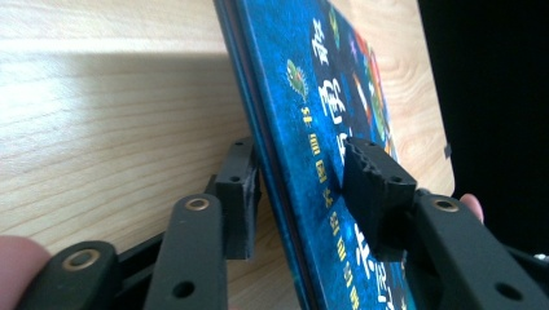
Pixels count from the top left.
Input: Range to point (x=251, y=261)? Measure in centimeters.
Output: About 16.2 centimeters.
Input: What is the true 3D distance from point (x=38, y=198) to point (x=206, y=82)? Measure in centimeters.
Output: About 9.2 centimeters.
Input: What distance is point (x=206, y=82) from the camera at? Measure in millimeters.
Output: About 156 millimeters.
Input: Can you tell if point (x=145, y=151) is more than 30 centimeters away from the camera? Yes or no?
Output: No.
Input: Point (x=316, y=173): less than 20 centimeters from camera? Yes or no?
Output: Yes.
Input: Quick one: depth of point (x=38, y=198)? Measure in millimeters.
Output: About 97 millimeters.
